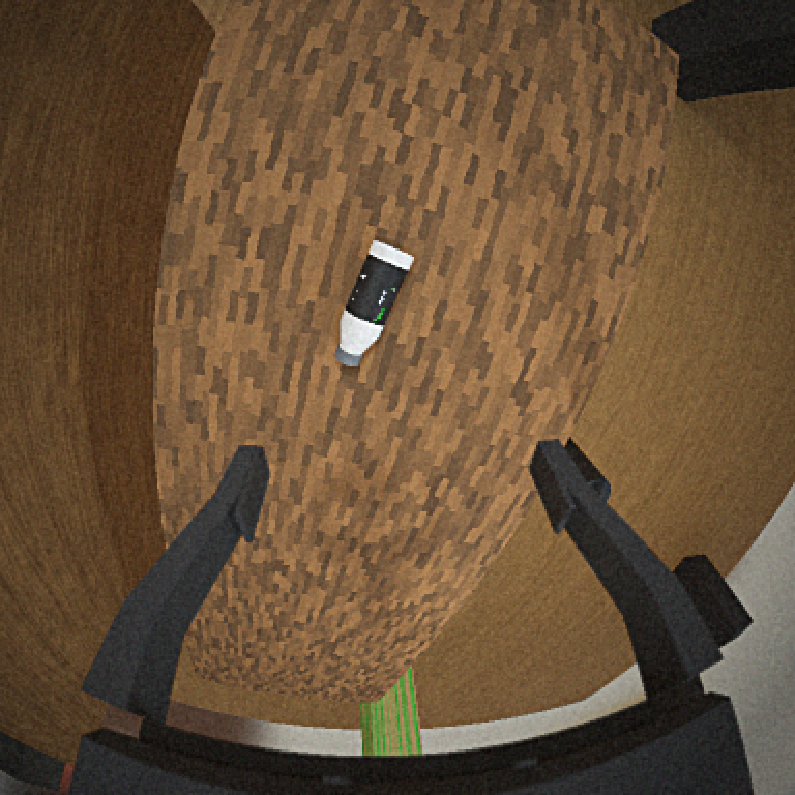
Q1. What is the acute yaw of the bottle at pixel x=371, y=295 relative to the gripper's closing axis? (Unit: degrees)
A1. Approximately 66°.

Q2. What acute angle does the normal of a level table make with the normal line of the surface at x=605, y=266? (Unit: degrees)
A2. Approximately 0°.

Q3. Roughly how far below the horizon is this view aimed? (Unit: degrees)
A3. Approximately 63°.

